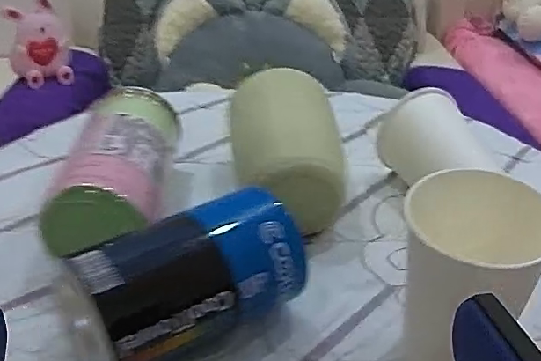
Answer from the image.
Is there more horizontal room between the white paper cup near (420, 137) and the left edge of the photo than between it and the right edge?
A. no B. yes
B. yes
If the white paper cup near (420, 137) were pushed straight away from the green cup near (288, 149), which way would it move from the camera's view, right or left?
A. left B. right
B. right
